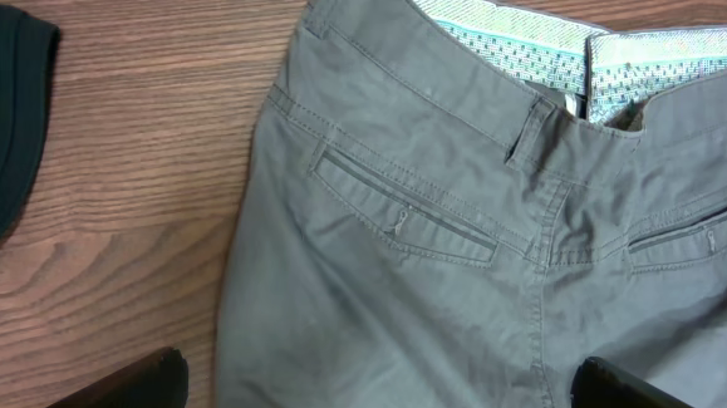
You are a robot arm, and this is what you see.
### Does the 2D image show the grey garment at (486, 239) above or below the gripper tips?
above

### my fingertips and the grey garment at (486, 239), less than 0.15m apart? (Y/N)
N

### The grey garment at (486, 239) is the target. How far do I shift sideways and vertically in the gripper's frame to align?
right 0.072m; down 0.060m

